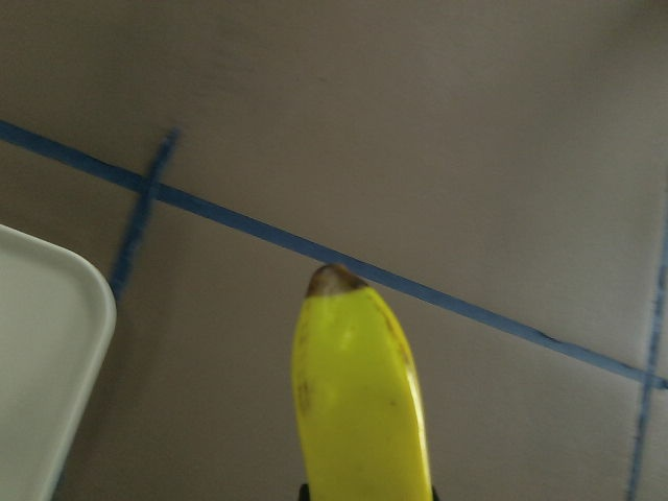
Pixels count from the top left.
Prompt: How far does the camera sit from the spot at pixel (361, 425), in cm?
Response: 11.7 cm

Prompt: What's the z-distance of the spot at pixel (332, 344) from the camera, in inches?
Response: 4.9 in

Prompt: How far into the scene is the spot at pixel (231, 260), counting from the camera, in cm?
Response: 30.7 cm

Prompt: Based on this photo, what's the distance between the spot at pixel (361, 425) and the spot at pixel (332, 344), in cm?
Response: 2.1 cm

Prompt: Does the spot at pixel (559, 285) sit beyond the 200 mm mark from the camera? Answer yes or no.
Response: yes

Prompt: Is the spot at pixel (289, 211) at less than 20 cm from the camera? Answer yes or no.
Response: no

